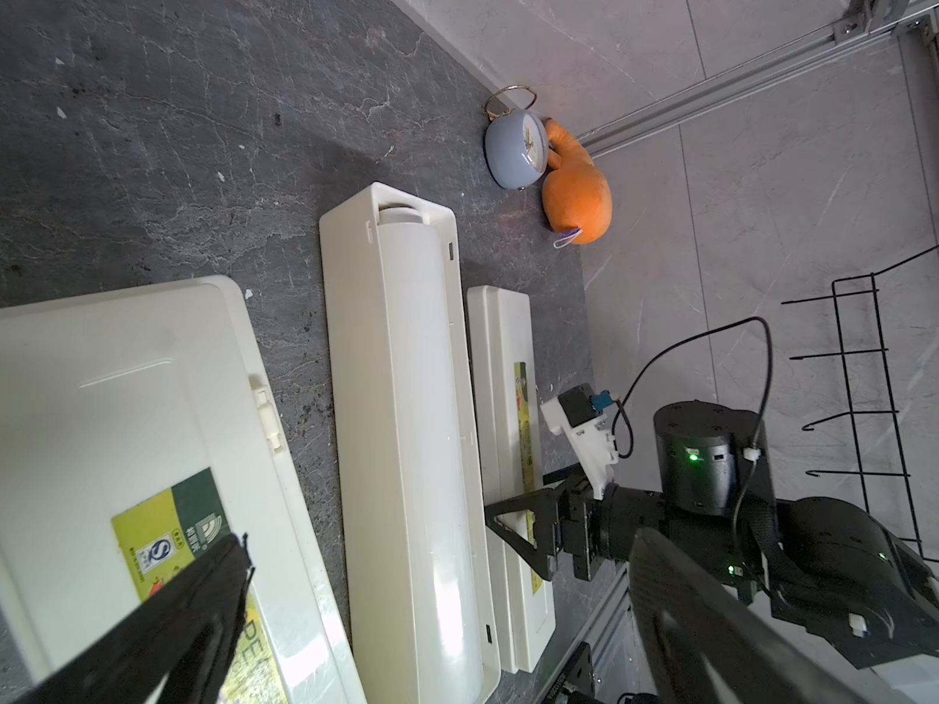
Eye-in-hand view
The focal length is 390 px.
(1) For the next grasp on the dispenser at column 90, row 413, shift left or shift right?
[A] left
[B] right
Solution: A
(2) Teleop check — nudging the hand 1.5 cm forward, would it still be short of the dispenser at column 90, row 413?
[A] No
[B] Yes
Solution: B
